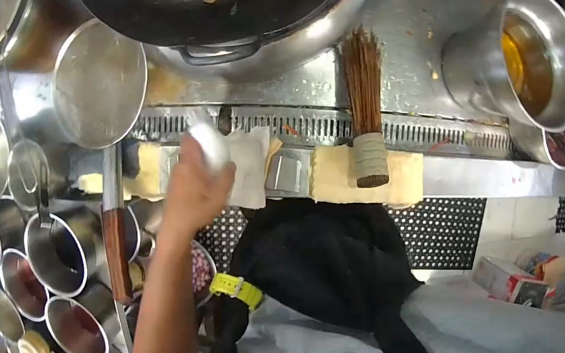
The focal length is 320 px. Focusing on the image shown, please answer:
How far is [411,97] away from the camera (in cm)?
57.7

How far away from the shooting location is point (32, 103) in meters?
0.514

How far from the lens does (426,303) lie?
239 mm

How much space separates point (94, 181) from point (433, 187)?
0.623 meters

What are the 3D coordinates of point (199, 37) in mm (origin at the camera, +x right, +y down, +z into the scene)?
(-106, -173, 366)

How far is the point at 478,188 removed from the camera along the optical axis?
0.563 metres

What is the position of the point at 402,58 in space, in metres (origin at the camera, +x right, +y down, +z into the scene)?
(0.230, -0.229, 0.562)

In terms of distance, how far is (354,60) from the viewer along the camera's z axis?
510 millimetres

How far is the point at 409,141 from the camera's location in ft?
1.948

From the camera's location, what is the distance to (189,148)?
392 millimetres

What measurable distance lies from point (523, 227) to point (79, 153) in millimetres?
1913

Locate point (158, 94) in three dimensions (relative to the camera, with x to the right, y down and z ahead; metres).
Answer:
(-0.236, -0.154, 0.566)

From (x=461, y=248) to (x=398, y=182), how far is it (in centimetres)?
110.6

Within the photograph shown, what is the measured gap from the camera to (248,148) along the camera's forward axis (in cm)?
50.8

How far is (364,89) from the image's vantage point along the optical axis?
1.642 feet

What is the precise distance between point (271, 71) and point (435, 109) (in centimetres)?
32.9
